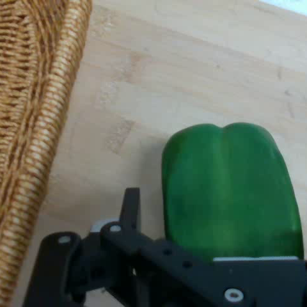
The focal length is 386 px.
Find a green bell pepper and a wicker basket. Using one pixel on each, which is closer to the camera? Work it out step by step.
Green bell pepper: pixel (229, 185), depth ~ 17.5 cm
Wicker basket: pixel (9, 128), depth ~ 23.3 cm
Comparison: 17.5 < 23.3
Answer: green bell pepper
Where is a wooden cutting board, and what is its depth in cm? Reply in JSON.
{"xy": [181, 77], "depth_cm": 25.3}
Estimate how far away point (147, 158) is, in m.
0.233
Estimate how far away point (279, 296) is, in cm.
10.0
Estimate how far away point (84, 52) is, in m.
0.259
